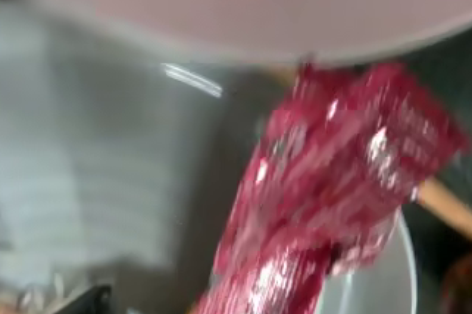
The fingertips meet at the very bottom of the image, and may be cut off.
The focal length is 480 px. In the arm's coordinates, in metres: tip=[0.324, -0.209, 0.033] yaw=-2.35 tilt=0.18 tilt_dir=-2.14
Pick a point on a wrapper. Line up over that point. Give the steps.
Wrapper: at (321, 228)
Where the gripper would land: (280, 309)
Offset right in the picture: about 0.007 m
Offset up in the picture: about 0.020 m
Picture right, in the arm's axes = (cos(yaw), sin(yaw)) = (cos(-2.35), sin(-2.35)) = (-0.703, -0.711)
Picture up, in the arm's axes = (-sin(yaw), cos(yaw)) = (0.711, -0.703)
Move = offset right * picture right + offset up * picture up = 0.007 * (-0.703, -0.711) + 0.020 * (0.711, -0.703) = (0.009, -0.019) m
New position = tip + move = (0.324, -0.209) + (0.009, -0.019) = (0.333, -0.228) m
Distance to move = sqrt(0.009^2 + (-0.019)^2) = 0.021 m
Already lined up (within 0.02 m)? 0.021 >= 0.02, so no
